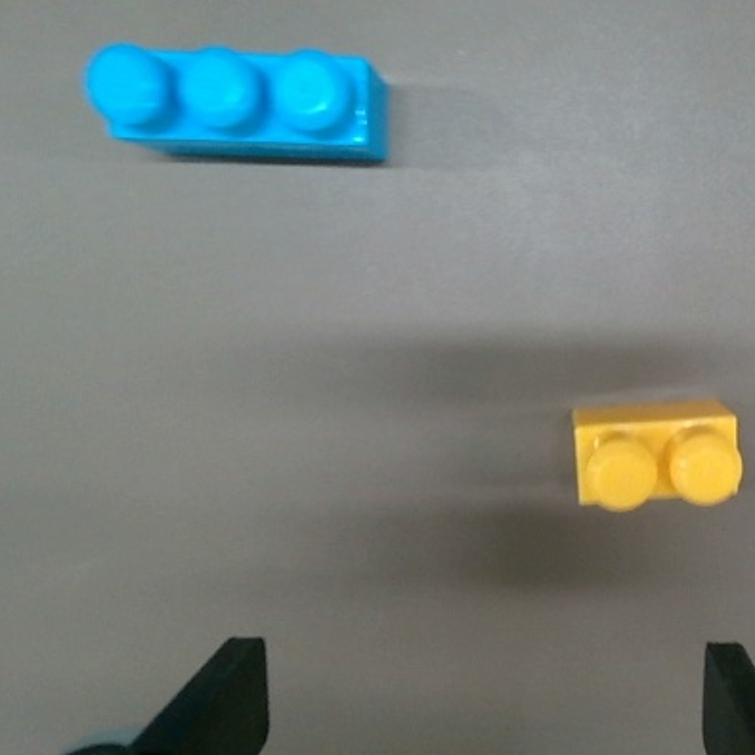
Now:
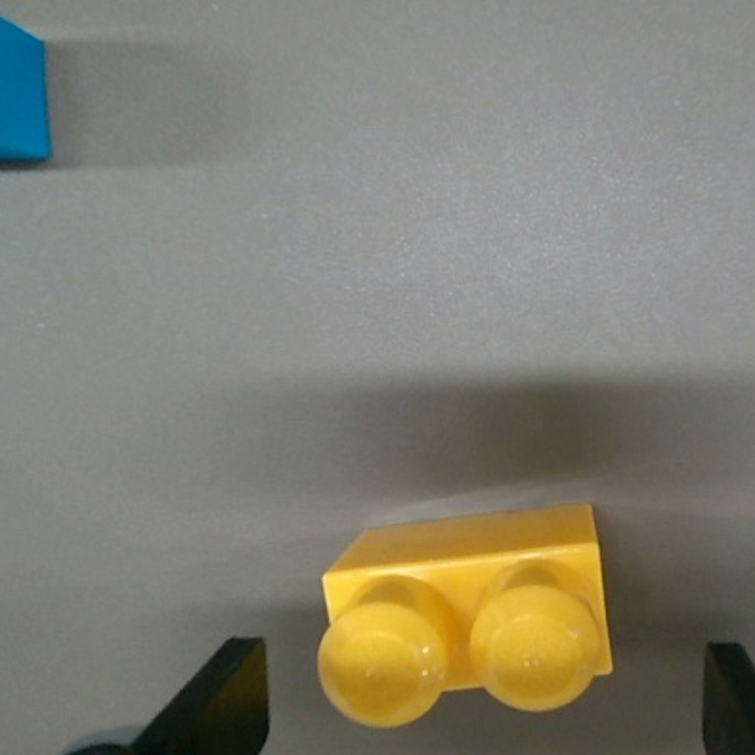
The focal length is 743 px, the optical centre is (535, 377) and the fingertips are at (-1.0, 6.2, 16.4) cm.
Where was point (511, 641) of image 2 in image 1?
[695, 465]
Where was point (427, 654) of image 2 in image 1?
[649, 470]
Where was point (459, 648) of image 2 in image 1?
[655, 474]
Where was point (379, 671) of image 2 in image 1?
[624, 477]
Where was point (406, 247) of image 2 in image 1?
[613, 232]
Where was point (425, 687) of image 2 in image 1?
[648, 487]
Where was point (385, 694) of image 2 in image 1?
[628, 490]
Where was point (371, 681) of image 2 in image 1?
[620, 482]
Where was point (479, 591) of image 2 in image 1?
[666, 441]
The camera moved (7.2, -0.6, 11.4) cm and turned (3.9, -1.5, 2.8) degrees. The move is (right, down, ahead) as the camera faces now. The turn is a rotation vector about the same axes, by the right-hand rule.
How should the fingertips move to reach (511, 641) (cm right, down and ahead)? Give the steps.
In image 1: (695, 465)
Lens distortion: small
Corrected for the turn = (695, 465) rotated by (-3.9, 1.5, -2.8) degrees = (723, 509)
Shift in x = 723 - 511 = 212 px
Pixels from centre = 723 - 535 = 188 px
Depth = (focal length * move right - pixels from centre * move ahead) / shift = (743 * 7.2 - 188 * 11.4) / 212 = (5349.6 - 2143.2) / 212 = 3206.4 / 212 = 15.1 cm
Right of the camera = (x - centre x) * depth / focal length = (511 - 535) * 15.1 / 743 = -0.5 cm
Down from the camera = (y - centre y) * depth / focal length = (641 - 377) * 15.1 / 743 = 5.4 cm
From the fingertips = (right, down, depth) - fingertips = (-0.5, 5.4, 15.1) - (-1.0, 6.2, 16.4) = (0.5, -0.8, -1.3) cm
Would closing now pinch that exact spot? yes
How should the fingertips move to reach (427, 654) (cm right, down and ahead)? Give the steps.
In image 1: (649, 470)
Lens distortion: small
Corrected for the turn = (649, 470) rotated by (-3.9, 1.5, -2.8) degrees = (676, 516)
Shift in x = 676 - 427 = 249 px
Pixels from centre = 676 - 535 = 141 px
Depth = (focal length * move right - pixels from centre * move ahead) / shift = (743 * 7.2 - 141 * 11.4) / 249 = (5349.6 - 1607.4) / 249 = 3742.2 / 249 = 15.0 cm
Right of the camera = (x - centre x) * depth / focal length = (427 - 535) * 15.0 / 743 = -2.2 cm
Down from the camera = (y - centre y) * depth / focal length = (654 - 377) * 15.0 / 743 = 5.6 cm
From the fingertips = (right, down, depth) - fingertips = (-2.2, 5.6, 15.0) - (-1.0, 6.2, 16.4) = (-1.2, -0.6, -1.4) cm
Would closing now pinch that exact spot? yes
